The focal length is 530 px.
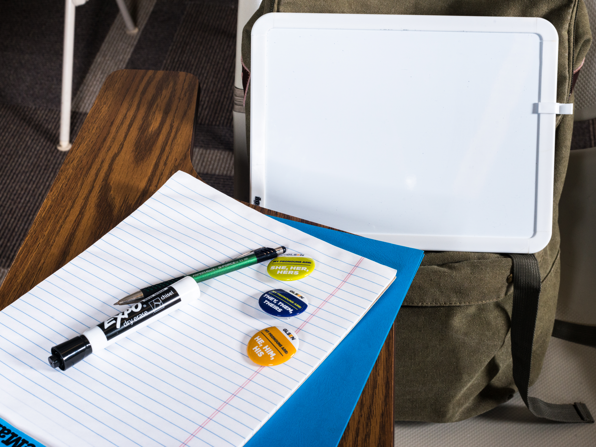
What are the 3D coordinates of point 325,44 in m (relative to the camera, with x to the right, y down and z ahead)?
(0.03, -0.22, 0.66)

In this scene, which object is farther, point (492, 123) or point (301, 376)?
point (492, 123)

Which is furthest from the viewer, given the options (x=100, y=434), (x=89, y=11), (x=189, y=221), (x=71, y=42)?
(x=89, y=11)

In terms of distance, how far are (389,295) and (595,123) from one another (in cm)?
154

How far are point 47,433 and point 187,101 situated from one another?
1.49ft

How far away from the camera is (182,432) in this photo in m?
0.36

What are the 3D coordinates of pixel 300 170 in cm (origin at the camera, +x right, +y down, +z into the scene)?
(0, -7, 68)

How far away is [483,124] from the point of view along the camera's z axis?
0.66 metres

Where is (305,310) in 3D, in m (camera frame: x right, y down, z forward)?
(0.01, 0.07, 0.44)

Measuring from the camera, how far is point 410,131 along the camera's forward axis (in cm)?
67

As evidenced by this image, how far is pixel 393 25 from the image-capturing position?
653mm

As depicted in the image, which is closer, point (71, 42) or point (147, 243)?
point (147, 243)

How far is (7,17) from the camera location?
6.31 feet

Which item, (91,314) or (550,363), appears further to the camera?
(550,363)

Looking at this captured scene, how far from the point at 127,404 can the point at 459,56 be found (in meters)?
0.54

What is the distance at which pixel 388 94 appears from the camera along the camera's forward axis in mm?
665

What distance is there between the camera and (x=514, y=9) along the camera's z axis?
0.70m

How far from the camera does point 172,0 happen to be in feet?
6.61

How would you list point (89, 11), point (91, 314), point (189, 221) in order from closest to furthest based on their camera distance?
1. point (91, 314)
2. point (189, 221)
3. point (89, 11)

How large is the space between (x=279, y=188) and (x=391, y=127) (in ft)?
0.53

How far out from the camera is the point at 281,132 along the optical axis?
0.67 metres

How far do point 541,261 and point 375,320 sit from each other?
0.41 m

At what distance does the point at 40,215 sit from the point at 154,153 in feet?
0.48
